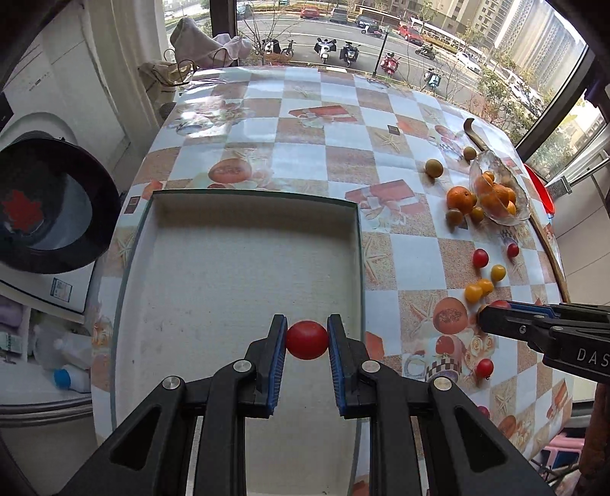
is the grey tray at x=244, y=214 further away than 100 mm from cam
Yep.
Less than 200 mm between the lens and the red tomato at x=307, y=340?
Yep.
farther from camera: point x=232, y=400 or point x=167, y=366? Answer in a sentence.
It would be point x=167, y=366.
